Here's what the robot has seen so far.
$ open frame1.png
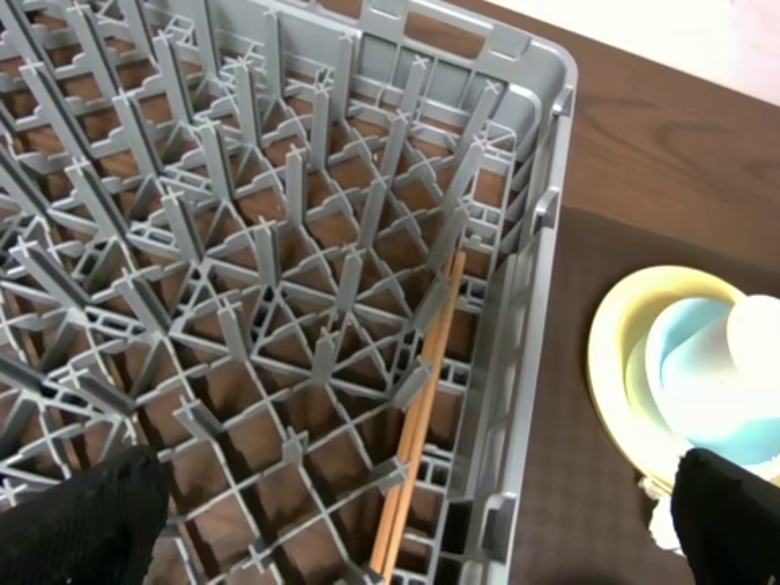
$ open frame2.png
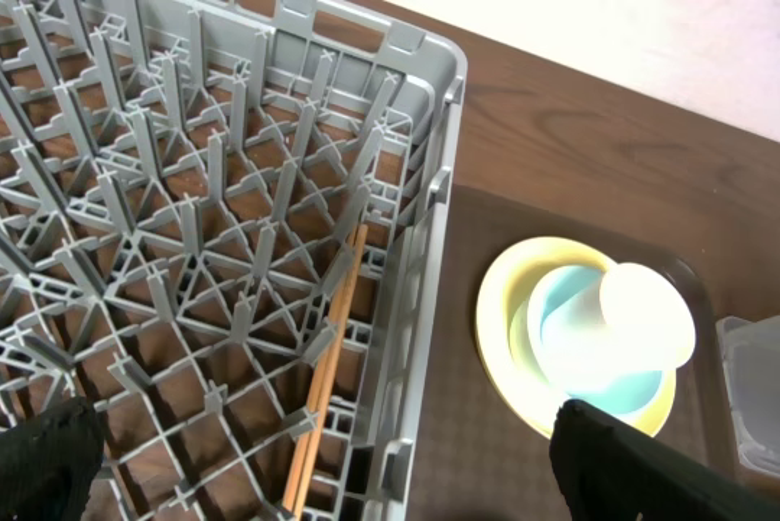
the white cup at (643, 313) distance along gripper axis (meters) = 0.21
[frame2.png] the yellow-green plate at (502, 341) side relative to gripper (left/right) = right
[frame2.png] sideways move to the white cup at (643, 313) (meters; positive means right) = +0.22
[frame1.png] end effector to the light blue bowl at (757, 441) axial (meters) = 0.20
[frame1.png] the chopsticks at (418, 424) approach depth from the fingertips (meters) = 0.19
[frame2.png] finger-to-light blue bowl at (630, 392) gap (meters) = 0.35
